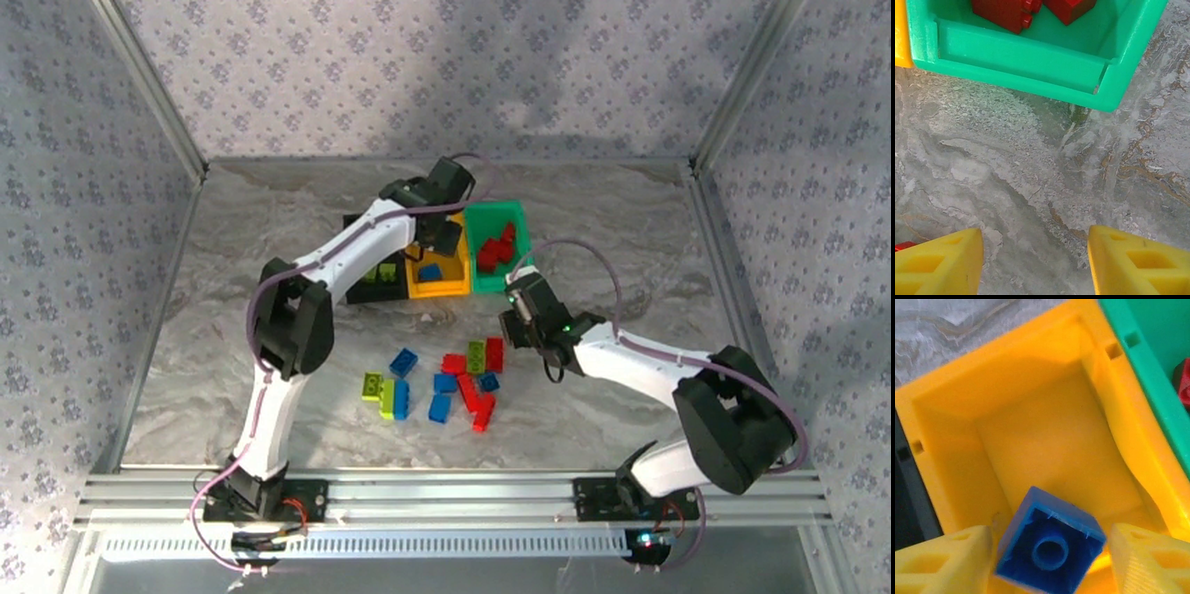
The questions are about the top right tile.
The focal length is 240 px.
Find the gripper displacement, left-right and up-down in the camera view, that aligns it with the green bin @ (x=1020, y=61).
1. 1 centimeter to the left and 6 centimeters down 2. 1 centimeter to the left and 6 centimeters up
2
After a 10 centimeters push forward along its pointing axis, is the end effector still shy of the green bin @ (x=1020, y=61)?
1. No 2. Yes
1
